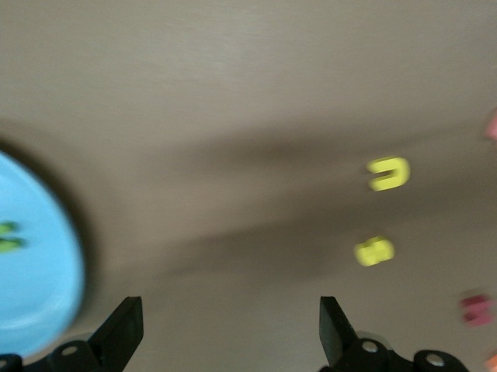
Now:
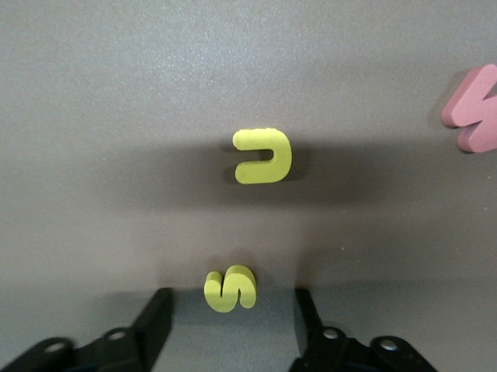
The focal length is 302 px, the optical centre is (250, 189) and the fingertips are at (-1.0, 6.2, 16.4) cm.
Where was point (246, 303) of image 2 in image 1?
[385, 258]
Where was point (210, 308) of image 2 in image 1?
[359, 265]
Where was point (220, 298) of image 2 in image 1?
[366, 258]
